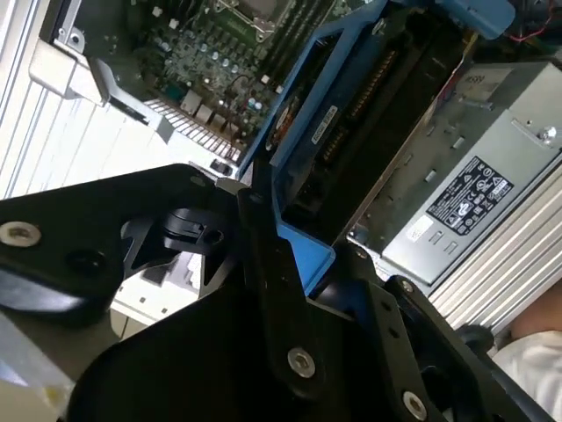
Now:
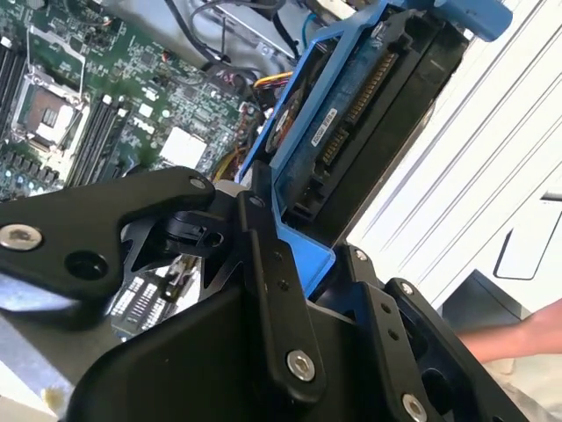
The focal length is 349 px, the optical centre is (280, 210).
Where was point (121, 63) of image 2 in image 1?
out of view
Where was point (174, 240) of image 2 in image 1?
on the gripper
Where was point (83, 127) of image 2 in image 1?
out of view
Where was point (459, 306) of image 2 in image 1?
out of view
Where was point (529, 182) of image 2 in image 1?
out of view
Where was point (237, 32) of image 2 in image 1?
out of view
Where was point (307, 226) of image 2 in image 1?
moved
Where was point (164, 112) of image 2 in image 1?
out of view
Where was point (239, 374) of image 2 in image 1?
on the gripper
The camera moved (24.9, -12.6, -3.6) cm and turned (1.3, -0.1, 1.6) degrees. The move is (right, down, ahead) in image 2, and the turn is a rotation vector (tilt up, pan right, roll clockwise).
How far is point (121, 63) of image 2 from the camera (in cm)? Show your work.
Same point in image 1: out of view, so can't triangulate
Depth by eye ~ 39.0 cm
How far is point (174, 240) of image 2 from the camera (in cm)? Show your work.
Same point in image 1: it moves with the camera, so can't triangulate
Depth by eye ~ 10.2 cm
